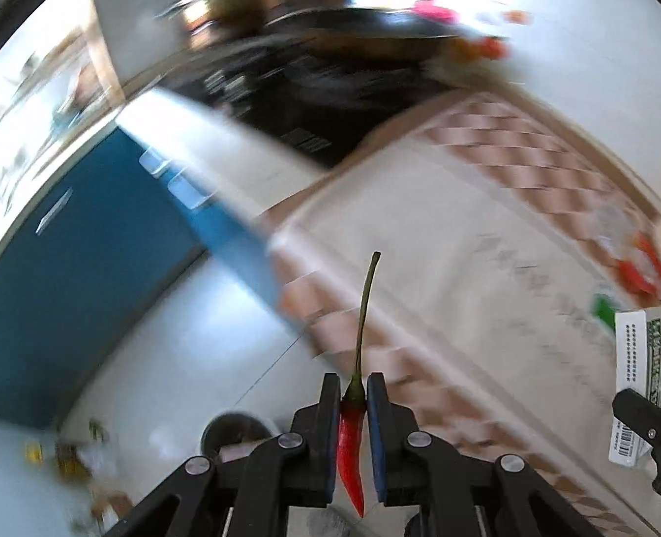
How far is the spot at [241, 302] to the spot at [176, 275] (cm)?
34.2 centimeters
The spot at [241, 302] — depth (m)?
1.061 meters
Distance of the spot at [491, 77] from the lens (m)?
0.456 meters
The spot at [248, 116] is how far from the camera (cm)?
45.3 centimeters
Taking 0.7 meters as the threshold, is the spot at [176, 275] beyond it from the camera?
Yes
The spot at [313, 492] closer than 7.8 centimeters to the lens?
Yes
